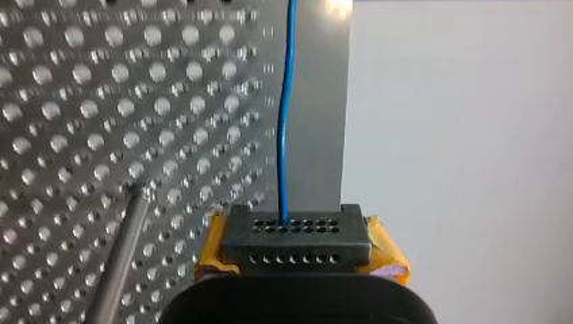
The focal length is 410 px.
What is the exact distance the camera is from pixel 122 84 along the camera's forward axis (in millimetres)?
229

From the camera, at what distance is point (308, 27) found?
0.23 m

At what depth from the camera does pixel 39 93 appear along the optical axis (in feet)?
0.73

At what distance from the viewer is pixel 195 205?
26.8 cm

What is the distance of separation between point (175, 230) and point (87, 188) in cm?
6.0

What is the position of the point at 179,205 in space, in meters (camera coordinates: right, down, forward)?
(-0.071, 0.021, 0.266)

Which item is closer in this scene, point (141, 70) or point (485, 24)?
point (141, 70)

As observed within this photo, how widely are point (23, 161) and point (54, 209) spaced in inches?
1.36

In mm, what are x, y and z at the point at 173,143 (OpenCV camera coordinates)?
(-70, -18, 248)

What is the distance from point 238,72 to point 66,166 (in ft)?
0.38

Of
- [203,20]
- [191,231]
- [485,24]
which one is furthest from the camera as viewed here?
[485,24]

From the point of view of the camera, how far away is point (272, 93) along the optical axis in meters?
0.25

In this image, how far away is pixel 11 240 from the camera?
255mm

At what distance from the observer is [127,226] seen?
0.22m

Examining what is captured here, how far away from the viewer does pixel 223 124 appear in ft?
0.82

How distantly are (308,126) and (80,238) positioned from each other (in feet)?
0.54

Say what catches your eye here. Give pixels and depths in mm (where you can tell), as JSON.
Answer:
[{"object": "slim grey metal upright post", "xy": [122, 259], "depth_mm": 192}, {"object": "thin blue cable", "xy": [284, 135]}]

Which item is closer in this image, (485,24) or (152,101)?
(152,101)
